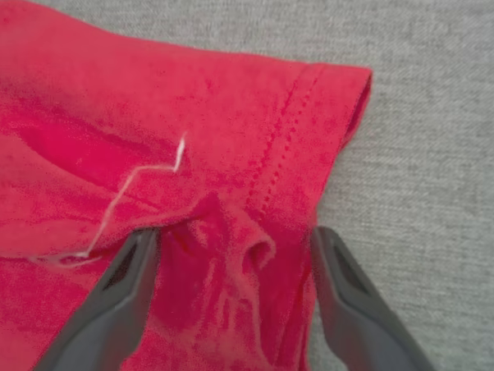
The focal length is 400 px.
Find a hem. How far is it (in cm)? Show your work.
Position in the image: (305, 118)
Edge pixels: (272, 220), (344, 65)
Size in the image = √((344 − 272)² + (220 − 65)²) = 171 px
Physical size ≈ 4.5 cm
Depth = focal length × physical size / size in the image = 400 × 4.5 / 171 = 10.5 cm
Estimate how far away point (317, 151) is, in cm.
10.5
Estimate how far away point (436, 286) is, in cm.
10.7
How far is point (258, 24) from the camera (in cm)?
13.3
